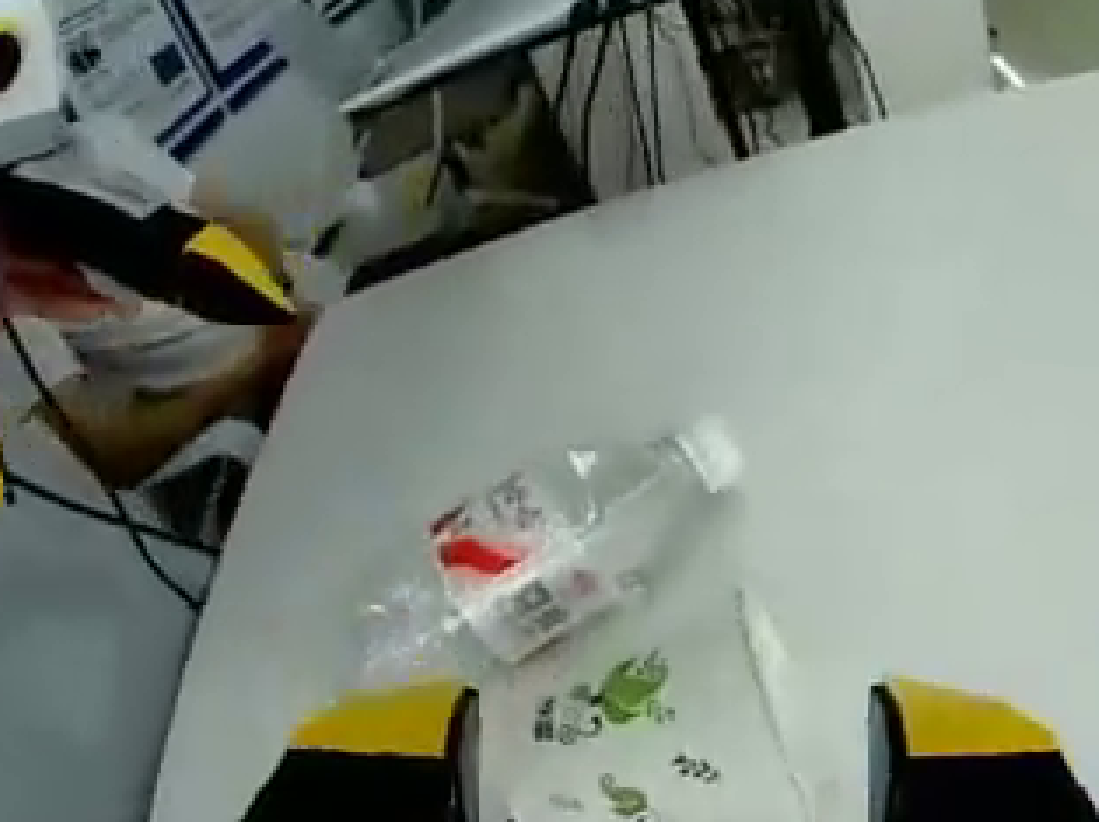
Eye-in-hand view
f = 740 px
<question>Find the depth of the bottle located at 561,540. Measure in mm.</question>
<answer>240 mm</answer>
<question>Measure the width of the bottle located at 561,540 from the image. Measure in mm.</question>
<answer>59 mm</answer>
